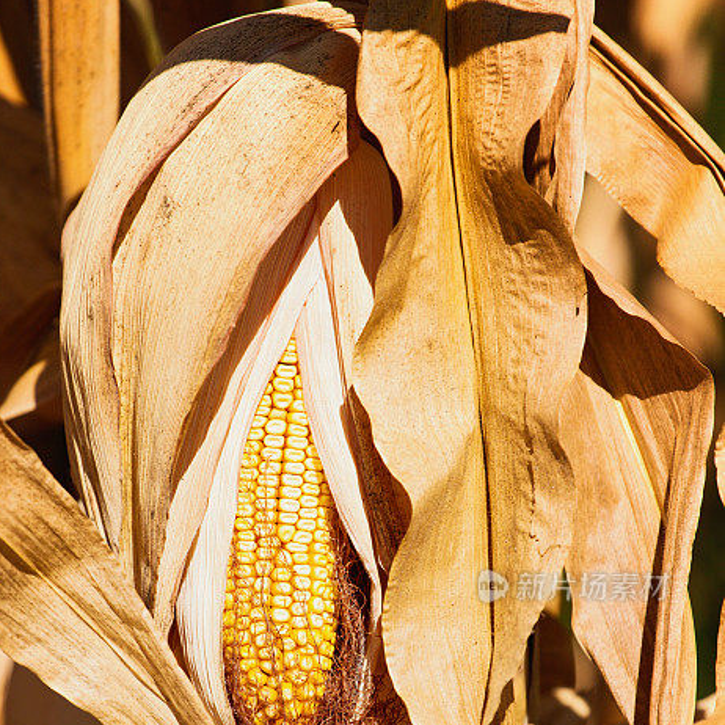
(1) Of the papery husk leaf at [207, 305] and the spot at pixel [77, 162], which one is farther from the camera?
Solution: the spot at pixel [77, 162]
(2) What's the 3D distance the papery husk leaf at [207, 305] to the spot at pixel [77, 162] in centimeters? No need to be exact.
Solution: 21 cm
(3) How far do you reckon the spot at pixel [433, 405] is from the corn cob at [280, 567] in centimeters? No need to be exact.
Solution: 8 cm
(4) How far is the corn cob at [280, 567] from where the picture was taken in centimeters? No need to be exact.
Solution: 70 cm
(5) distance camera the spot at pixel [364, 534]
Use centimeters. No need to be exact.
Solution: 71 cm
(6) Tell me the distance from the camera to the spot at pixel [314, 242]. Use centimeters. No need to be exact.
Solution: 73 cm
